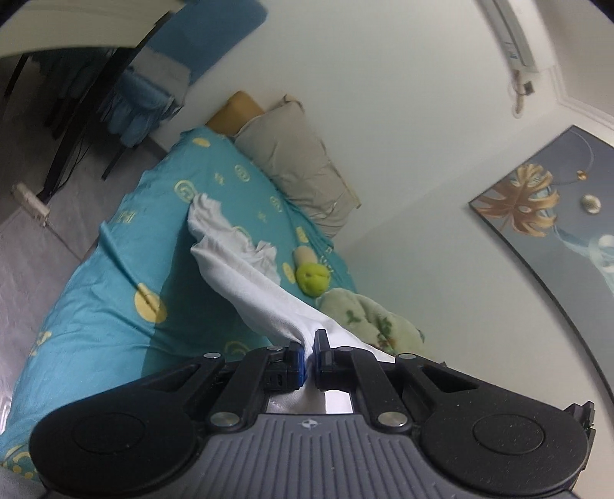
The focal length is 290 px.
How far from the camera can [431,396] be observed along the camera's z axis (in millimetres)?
67

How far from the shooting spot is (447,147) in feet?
4.655

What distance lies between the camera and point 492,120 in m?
1.303

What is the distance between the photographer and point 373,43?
1.029 meters

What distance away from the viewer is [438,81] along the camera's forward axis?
1.166 metres

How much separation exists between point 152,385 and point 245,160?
115.7 cm

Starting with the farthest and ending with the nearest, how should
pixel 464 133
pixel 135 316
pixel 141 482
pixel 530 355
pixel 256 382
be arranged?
pixel 464 133, pixel 530 355, pixel 135 316, pixel 256 382, pixel 141 482

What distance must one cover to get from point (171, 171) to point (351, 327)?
0.629 metres

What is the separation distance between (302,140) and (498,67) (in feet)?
4.253

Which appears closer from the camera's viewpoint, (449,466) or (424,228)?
(449,466)

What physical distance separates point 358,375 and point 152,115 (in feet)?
3.504

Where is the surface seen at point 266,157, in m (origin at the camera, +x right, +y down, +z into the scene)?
(-0.184, -0.469, 1.150)

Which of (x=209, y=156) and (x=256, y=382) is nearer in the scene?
(x=256, y=382)

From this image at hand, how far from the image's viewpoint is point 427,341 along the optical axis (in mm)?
1117

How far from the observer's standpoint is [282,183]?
1.217 m

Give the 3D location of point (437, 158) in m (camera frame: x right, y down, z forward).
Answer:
(0.741, -0.632, 1.459)

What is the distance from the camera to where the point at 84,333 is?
0.279m

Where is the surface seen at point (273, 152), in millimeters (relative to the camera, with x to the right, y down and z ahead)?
(-158, -488, 1145)

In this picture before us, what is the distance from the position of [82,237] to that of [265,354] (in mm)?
948

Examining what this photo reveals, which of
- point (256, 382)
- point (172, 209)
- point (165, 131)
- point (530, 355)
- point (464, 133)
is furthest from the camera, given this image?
point (464, 133)

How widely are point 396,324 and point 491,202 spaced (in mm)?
946

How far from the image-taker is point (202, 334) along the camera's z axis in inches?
17.81

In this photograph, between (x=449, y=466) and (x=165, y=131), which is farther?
(x=165, y=131)
